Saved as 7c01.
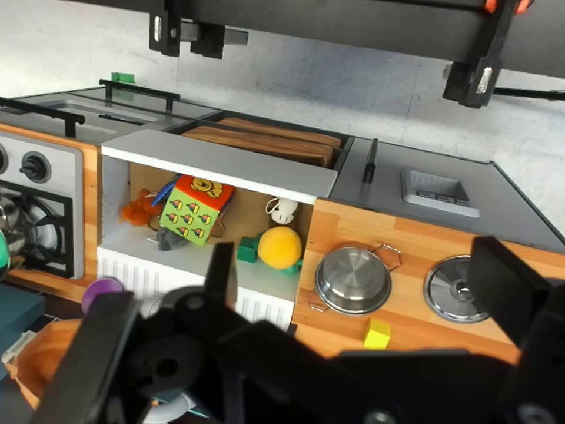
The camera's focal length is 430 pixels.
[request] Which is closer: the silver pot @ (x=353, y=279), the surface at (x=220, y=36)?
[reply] surface at (x=220, y=36)
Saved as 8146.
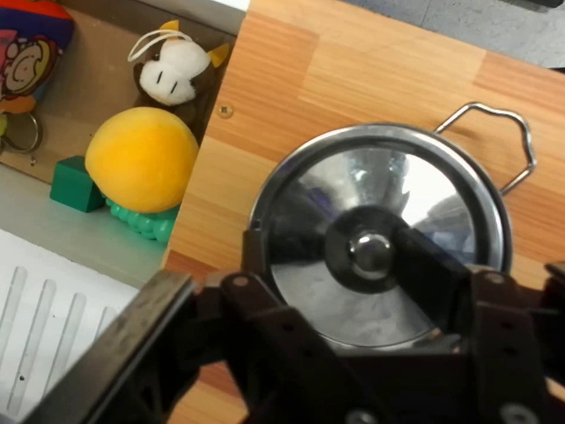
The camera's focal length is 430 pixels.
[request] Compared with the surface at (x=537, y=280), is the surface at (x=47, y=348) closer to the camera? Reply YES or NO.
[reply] NO.
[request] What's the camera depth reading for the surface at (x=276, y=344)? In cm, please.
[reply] 8.4
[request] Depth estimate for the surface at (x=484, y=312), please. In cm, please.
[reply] 9.3
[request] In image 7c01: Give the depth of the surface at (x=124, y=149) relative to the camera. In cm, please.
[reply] 67.1
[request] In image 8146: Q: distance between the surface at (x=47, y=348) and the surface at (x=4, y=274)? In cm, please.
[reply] 4.9
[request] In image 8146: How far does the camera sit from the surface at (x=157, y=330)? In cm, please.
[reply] 9.4
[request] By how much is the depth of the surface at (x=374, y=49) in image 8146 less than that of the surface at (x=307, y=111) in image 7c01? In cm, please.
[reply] 94.4
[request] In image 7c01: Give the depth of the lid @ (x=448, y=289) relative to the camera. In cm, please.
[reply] 56.7
